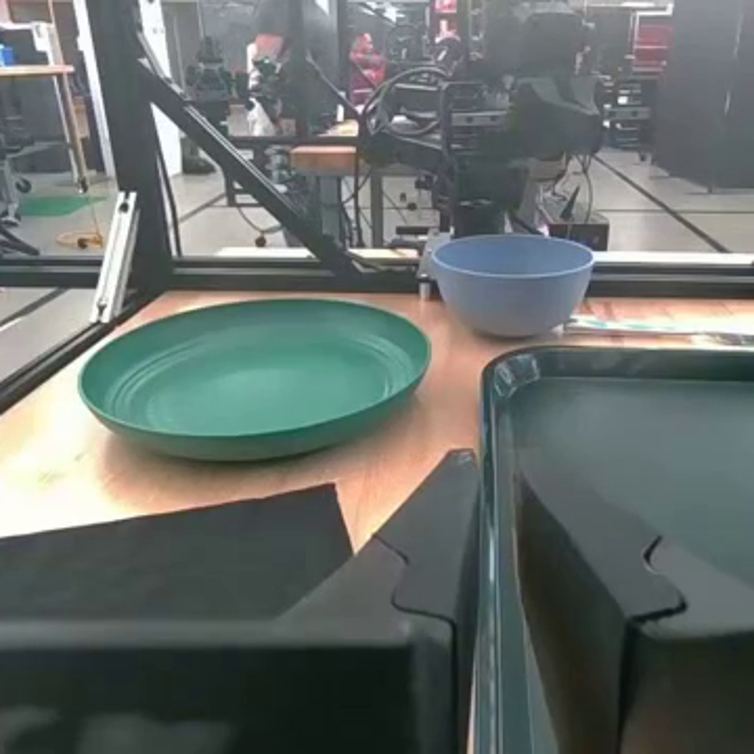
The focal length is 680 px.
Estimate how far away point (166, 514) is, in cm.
37.4
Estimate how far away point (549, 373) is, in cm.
54.1
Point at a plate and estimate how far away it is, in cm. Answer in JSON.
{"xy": [252, 380], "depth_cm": 53.6}
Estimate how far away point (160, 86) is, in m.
0.667
